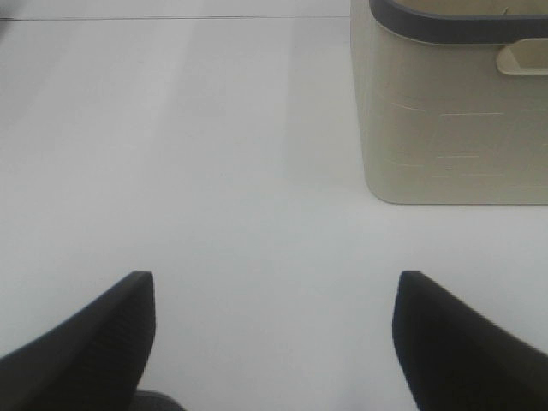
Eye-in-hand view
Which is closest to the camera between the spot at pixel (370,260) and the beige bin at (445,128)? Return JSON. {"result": "beige bin at (445,128)"}
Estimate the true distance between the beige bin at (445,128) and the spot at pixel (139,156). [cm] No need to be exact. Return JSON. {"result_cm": 34}
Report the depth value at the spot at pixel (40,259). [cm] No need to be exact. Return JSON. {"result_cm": 43}
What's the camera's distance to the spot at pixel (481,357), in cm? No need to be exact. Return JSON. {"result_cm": 8}
